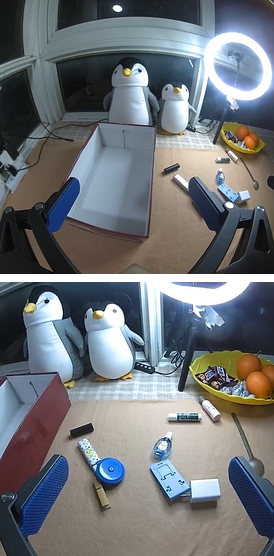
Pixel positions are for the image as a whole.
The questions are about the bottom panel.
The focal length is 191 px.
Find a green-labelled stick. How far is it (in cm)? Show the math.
Position in the image: (184, 417)
Edge pixels: (167, 417), (201, 417)
Apparent span = 201 - 167 = 34 px
True span ≈ 7.3 cm
Depth = focal length * true span / apparent span = 191 * 7.3 / 34 = 41.0 cm
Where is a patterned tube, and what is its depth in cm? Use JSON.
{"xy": [89, 453], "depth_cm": 34.5}
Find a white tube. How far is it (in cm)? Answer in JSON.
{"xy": [210, 408], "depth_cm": 40.5}
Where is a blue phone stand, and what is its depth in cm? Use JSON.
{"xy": [167, 480], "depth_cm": 29.6}
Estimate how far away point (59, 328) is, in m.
0.440
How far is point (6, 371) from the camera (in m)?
0.631
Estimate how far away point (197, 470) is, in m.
0.316
